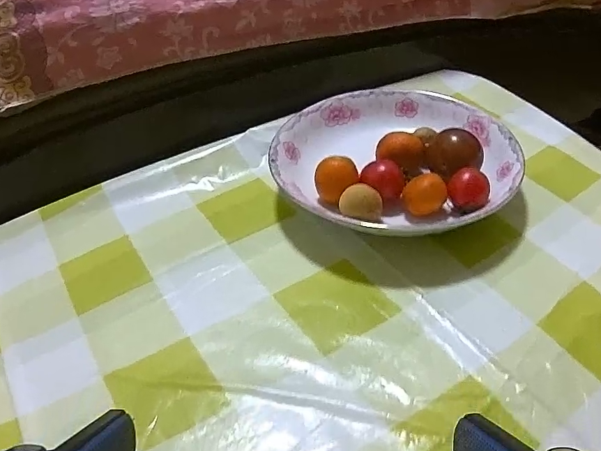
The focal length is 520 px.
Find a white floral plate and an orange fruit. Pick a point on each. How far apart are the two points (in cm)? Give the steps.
White floral plate: at (349, 126), depth ≈ 41.0 cm
Orange fruit: at (337, 172), depth ≈ 33.5 cm
Gap across the image ≈ 6.1 cm
Depth gap = 41.0 − 33.5 = 7.5 cm
Distance = √(gap across the image² + depth gap²) = √(6.1² + 7.5²) = 9.7 cm
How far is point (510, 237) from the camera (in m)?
0.327
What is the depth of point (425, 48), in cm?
46.4
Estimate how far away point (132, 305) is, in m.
0.314
